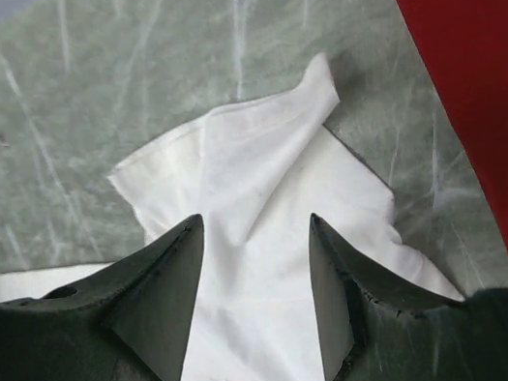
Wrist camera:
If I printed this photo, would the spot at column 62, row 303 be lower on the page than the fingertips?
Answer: Yes.
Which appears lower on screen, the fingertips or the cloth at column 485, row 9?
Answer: In the image, the fingertips appear lower than the cloth at column 485, row 9.
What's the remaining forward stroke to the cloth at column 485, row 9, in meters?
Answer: Approx. 0.058 m.
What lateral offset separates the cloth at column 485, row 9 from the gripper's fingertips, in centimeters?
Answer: Something like 8.6 cm to the right.
